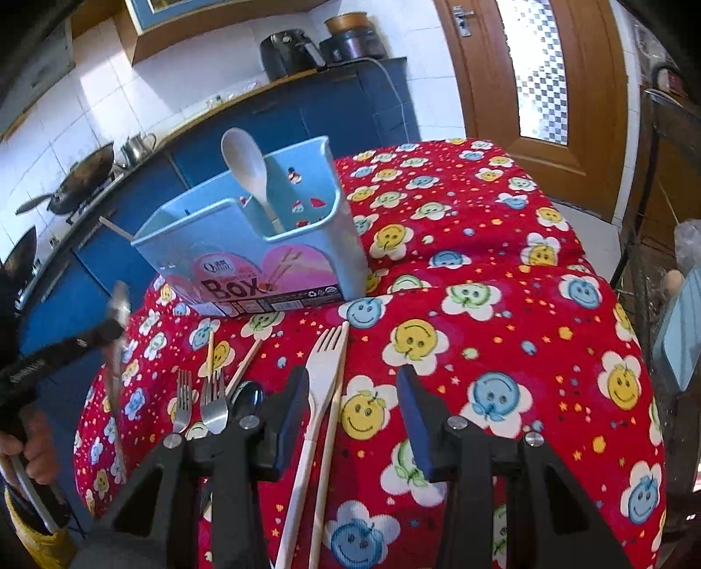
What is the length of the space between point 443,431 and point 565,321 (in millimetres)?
125

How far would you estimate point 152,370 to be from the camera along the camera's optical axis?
224mm

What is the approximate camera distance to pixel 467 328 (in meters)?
0.154

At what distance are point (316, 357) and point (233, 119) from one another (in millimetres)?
816

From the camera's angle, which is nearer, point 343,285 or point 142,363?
point 343,285

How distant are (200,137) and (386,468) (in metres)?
0.852

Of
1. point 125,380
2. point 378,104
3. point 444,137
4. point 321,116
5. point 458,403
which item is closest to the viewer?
point 458,403

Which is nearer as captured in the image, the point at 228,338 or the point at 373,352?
the point at 373,352

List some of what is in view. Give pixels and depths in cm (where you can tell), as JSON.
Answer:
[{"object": "metal rack", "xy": [647, 175]}, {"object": "red smiley-flower cloth", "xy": [503, 350], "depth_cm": 13.7}, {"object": "white plastic fork", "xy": [322, 385], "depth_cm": 15.3}, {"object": "chopstick", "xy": [331, 420], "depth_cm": 14.1}, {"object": "box", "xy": [262, 254], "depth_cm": 17.0}, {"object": "knife", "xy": [114, 350]}]

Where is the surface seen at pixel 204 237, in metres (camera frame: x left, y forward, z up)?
(0.098, 0.158, 0.045)

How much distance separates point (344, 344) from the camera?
16.9 centimetres

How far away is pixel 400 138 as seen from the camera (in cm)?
120.6

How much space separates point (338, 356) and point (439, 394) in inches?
2.48

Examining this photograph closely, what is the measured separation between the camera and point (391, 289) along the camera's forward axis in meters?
0.221

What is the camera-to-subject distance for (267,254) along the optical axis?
6.75 inches

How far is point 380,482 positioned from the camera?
0.367 ft

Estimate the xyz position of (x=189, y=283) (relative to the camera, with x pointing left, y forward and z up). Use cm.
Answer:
(13.9, 20.1, 1.7)

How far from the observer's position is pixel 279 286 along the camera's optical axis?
0.646ft
